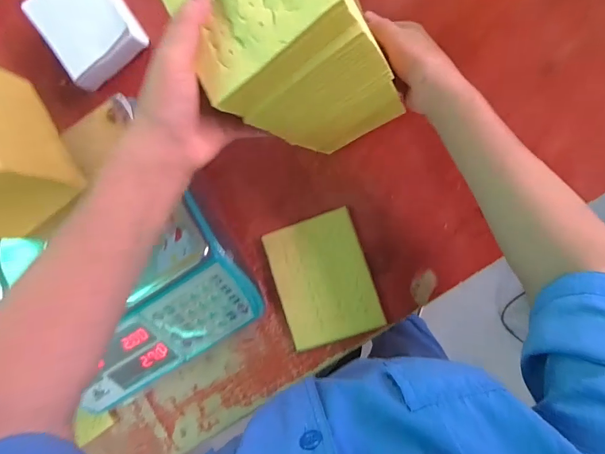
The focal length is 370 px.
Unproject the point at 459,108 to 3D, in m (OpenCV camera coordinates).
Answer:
(0.155, -0.117, 0.351)

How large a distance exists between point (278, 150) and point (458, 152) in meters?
0.237

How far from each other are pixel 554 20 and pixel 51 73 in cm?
71.4

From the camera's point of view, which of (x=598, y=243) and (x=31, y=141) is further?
(x=31, y=141)

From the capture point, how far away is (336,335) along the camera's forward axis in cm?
48.3

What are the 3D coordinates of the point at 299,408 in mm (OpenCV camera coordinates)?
(-2, 146, 300)

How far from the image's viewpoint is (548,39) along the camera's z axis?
42.6 cm

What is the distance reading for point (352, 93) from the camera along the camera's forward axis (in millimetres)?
338

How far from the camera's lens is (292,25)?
0.259m

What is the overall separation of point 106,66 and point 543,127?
590 mm

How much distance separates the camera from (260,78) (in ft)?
0.926

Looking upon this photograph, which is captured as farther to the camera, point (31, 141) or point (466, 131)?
point (31, 141)

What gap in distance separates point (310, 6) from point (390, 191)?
26.8 cm

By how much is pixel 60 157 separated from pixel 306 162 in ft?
0.930

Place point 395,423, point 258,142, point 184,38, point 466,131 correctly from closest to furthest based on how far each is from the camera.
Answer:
point 395,423 → point 184,38 → point 466,131 → point 258,142

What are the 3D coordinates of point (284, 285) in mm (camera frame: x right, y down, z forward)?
(-23, 79, 498)

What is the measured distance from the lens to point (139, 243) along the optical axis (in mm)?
294

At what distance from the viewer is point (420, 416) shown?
0.796ft

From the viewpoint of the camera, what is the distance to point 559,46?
0.423 m

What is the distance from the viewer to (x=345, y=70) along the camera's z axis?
305 mm

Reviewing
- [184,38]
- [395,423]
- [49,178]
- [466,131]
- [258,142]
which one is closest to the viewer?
[395,423]

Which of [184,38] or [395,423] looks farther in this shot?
[184,38]

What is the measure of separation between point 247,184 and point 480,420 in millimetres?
389
